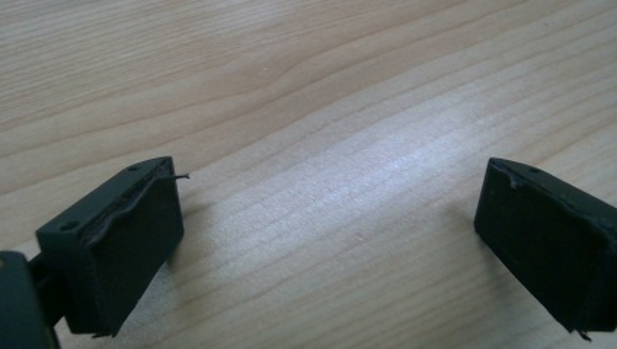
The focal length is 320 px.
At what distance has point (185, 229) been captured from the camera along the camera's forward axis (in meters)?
0.117

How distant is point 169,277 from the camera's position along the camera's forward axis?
11.1 centimetres
